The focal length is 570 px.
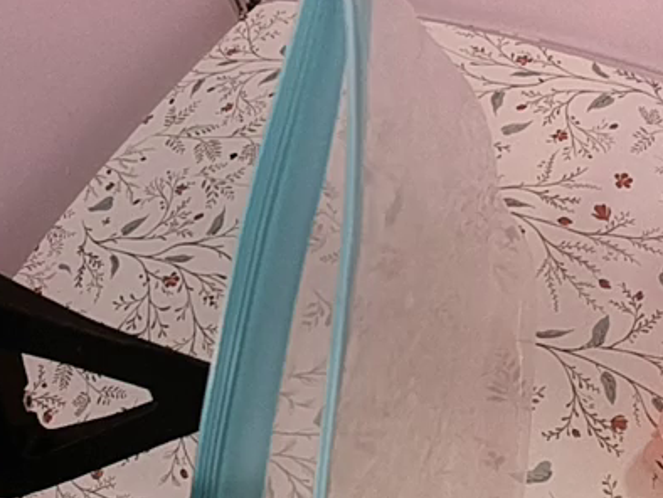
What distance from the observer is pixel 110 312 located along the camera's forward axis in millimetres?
490

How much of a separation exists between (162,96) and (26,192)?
22.5 centimetres

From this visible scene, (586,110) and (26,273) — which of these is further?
(26,273)

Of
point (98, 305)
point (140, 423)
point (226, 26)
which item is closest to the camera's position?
point (140, 423)

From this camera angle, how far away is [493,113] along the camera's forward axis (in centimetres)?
50.4

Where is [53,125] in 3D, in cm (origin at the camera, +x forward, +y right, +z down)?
(59.2, -31.4, -14.6)

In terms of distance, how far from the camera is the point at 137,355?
12.8 centimetres

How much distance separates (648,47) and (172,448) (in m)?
0.565

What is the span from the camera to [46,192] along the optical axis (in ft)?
2.003

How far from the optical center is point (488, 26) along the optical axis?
1.919 feet

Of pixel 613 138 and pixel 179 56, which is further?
pixel 179 56

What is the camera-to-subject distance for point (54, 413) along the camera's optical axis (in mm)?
444

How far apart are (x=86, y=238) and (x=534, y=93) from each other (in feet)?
1.516

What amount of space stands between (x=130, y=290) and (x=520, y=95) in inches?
15.87

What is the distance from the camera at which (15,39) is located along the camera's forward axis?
1.697ft

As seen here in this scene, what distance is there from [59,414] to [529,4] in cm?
59.9

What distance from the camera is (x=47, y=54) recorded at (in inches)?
21.89

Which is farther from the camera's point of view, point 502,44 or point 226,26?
point 226,26

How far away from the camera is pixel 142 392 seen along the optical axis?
1.419 ft

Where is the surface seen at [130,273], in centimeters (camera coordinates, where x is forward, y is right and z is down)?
(50.8, -18.6, 2.1)

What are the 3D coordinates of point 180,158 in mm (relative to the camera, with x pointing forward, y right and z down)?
(577, -155, -95)

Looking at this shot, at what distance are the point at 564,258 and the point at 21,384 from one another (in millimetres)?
376

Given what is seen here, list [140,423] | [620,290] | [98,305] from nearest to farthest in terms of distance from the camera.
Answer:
[140,423] < [620,290] < [98,305]
